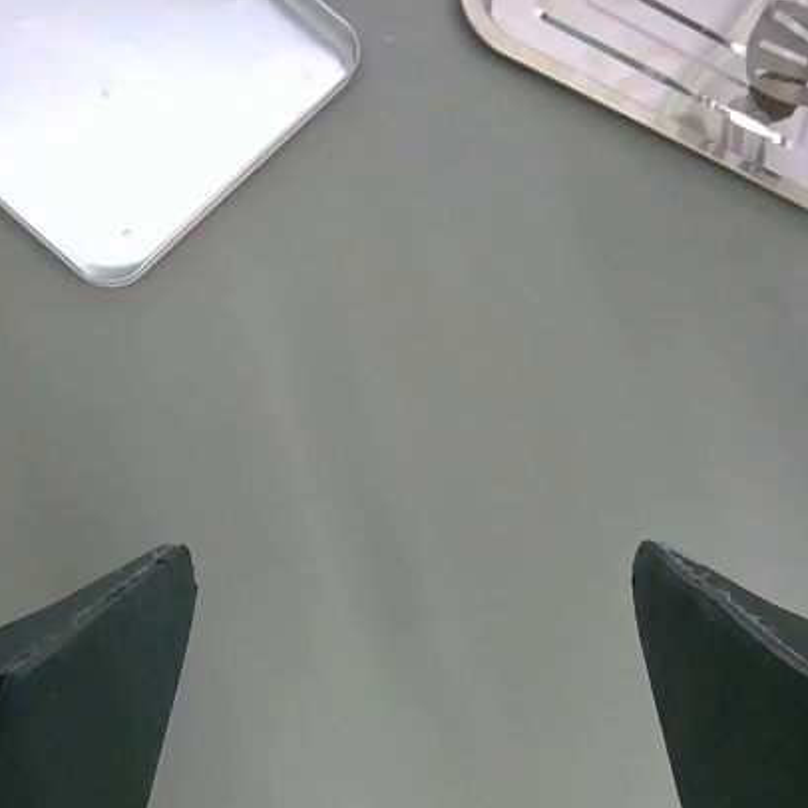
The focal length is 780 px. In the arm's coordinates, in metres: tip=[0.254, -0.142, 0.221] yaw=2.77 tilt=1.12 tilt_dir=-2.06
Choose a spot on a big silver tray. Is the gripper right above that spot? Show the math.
Big silver tray: at (655, 52)
Where the gripper would land: (314, 610)
Offset right in the picture ≈ 0.185 m
Offset up in the picture ≈ 0.313 m
Picture right, in the arm's axes = (cos(yaw), sin(yaw)) = (cos(2.77), sin(2.77)) = (-0.932, 0.363)
Picture up, in the arm's axes = (-sin(yaw), cos(yaw)) = (-0.363, -0.932)
Move = offset right · picture right + offset up · picture up = 0.185 · (-0.932, 0.363) + 0.313 · (-0.363, -0.932) = (-0.286, -0.225) m
Goal = tip + move = (0.254, -0.142) + (-0.286, -0.225) = (-0.032, -0.367) m
Length of the move = √((-0.286)² + (-0.225)²) = 0.364 m
Lined up (within 0.02 m)? 0.364 ≥ 0.02, so no
